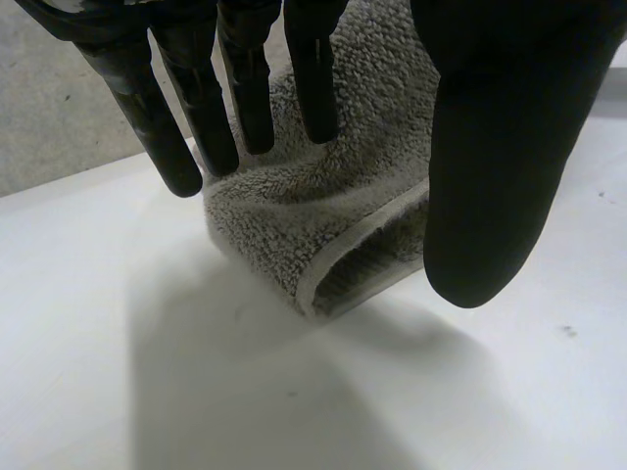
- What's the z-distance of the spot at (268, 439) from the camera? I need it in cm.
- 20.6 centimeters.
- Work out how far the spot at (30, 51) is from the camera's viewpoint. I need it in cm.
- 49.4 centimeters.
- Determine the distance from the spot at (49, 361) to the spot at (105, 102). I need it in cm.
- 41.3 centimeters.
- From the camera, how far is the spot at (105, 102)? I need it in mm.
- 549 millimeters.
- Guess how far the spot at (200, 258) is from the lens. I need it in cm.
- 34.5 centimeters.
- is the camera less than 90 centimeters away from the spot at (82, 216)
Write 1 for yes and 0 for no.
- 1
